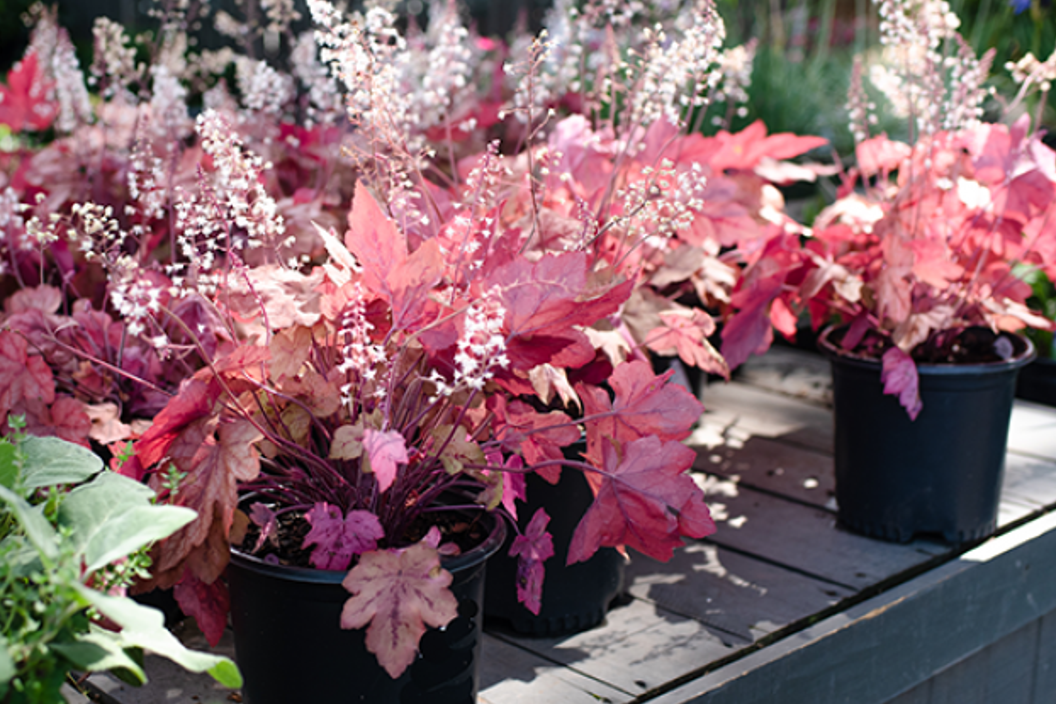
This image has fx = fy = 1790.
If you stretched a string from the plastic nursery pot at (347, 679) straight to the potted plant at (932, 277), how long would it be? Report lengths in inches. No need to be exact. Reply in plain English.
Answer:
The distance from the plastic nursery pot at (347, 679) to the potted plant at (932, 277) is 24in.
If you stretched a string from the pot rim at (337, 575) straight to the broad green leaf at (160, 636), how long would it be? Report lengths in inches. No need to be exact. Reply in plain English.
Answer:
The distance from the pot rim at (337, 575) to the broad green leaf at (160, 636) is 6in.
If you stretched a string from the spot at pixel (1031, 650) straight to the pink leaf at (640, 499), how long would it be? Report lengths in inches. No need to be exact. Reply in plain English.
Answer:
The distance from the spot at pixel (1031, 650) to the pink leaf at (640, 499) is 27in.
